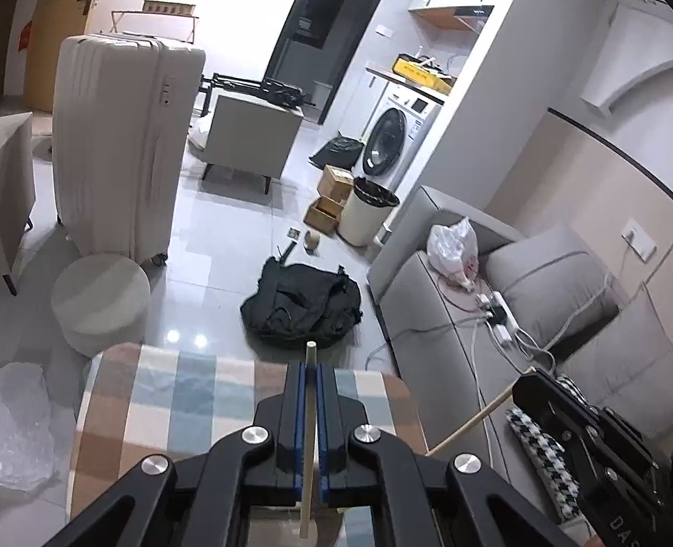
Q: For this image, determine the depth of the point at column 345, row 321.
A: ~106.4 cm
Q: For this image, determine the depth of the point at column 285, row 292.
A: ~107.9 cm
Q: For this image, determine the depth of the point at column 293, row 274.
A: ~117.7 cm
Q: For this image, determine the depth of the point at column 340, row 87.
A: ~291.0 cm
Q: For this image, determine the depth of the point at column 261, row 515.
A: ~24.9 cm
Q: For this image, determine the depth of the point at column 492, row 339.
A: ~88.0 cm
